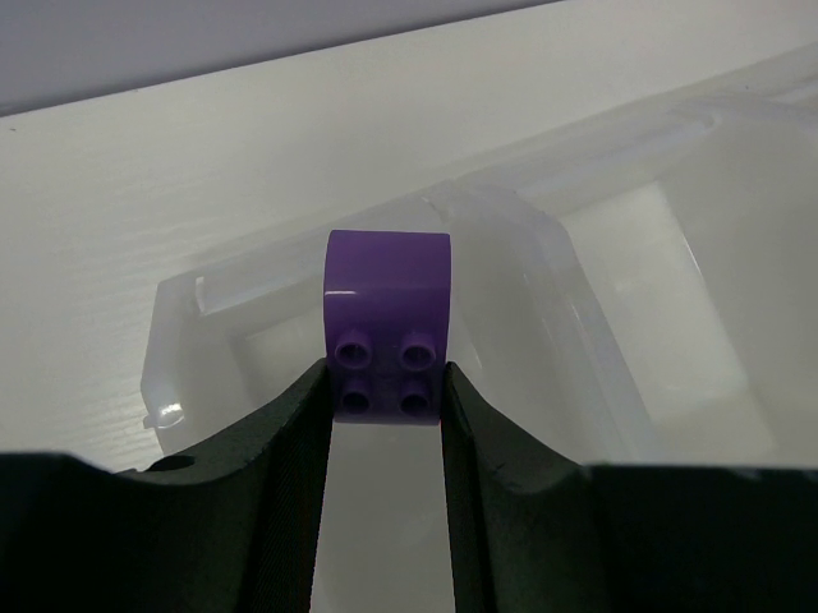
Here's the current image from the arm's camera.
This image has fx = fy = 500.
From the fingertips, the distance to the purple brick at pixel <389, 307> comes to 33 millimetres.
